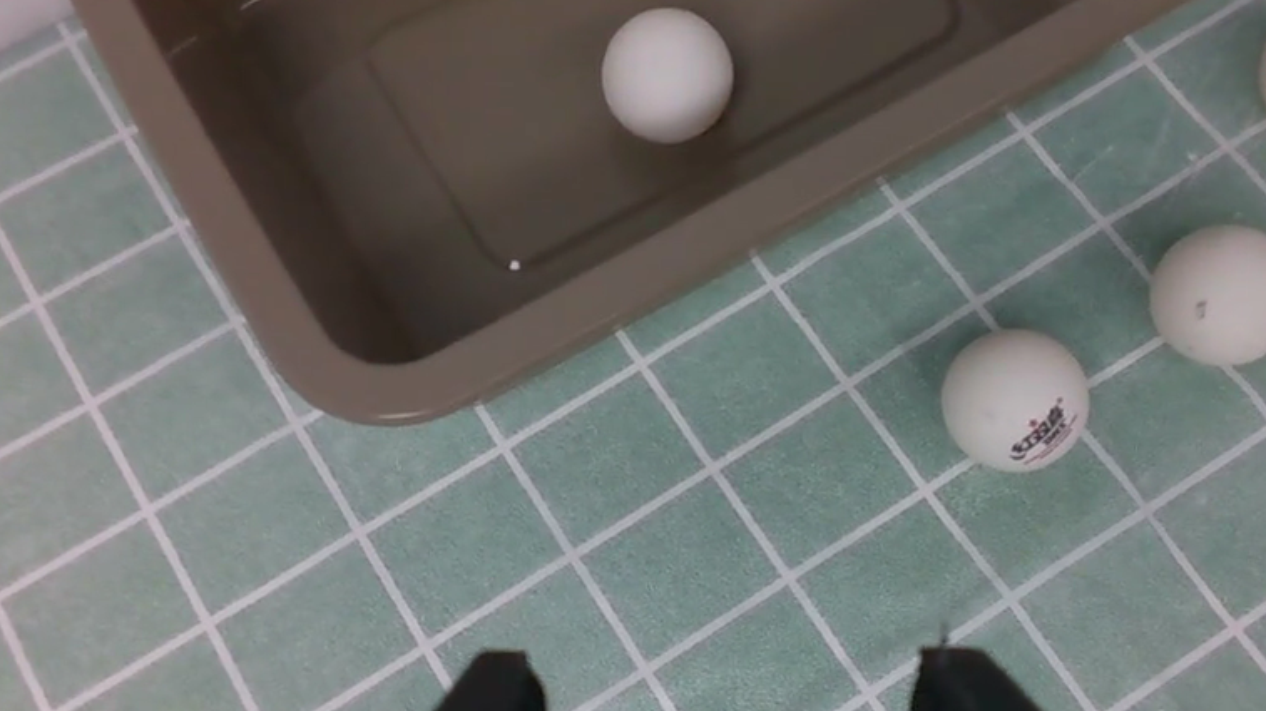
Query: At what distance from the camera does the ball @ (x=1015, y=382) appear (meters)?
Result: It's roughly 0.409 meters from the lens.
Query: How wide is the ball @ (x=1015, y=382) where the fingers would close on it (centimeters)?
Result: Roughly 3.9 centimeters.
